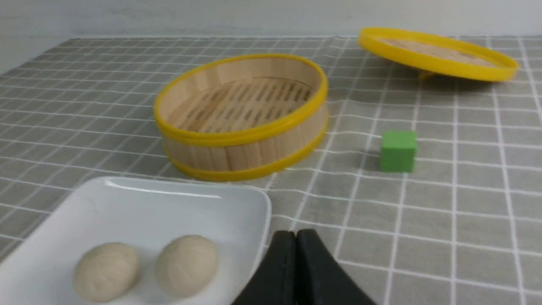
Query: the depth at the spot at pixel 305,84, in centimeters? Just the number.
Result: 55.3
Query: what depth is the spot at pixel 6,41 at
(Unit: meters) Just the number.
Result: 1.121
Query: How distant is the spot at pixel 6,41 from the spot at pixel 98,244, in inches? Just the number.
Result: 41.3
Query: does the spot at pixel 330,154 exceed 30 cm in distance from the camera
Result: Yes.
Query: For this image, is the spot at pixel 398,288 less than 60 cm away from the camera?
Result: Yes.
